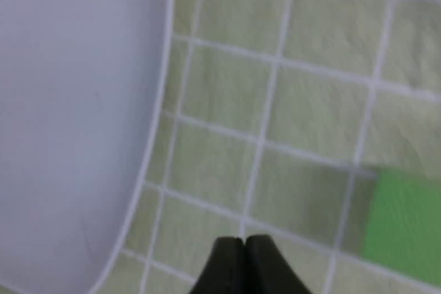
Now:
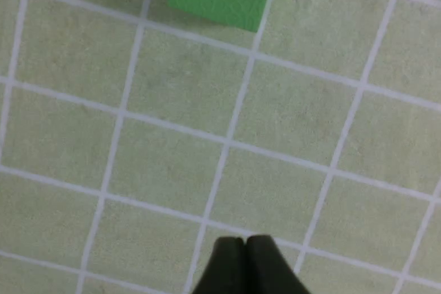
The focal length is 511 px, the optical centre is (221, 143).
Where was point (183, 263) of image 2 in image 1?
out of view
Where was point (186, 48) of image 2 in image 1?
[373, 279]
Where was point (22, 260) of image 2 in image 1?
out of view
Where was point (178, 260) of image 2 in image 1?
out of view
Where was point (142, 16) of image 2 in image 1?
[335, 248]
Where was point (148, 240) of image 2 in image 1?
out of view
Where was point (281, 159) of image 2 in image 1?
out of view
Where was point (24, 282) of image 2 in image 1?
out of view
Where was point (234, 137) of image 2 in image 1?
out of view
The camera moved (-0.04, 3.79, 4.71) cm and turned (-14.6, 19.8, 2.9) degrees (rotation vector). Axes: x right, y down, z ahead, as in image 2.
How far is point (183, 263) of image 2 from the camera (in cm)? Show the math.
Same point in image 1: out of view, so can't triangulate
Depth by eye ≈ 24.5 cm
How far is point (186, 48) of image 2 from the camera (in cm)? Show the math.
Same point in image 1: (373, 279)
Lens distortion: small
Corrected for the turn = (373, 279) rotated by (14.6, -19.8, -2.9) degrees = (192, 139)
Shift in y = 139 - 48 = 91 px
Pixels from centre = 139 - 143 = -4 px
Depth = (focal length · move down - pixels from centre · move ahead) / shift = (511 · 3.79 - (-4) · 4.71) / 91 = (1936.69 - (-18.84)) / 91 = 1955.53 / 91 = 21.5 cm
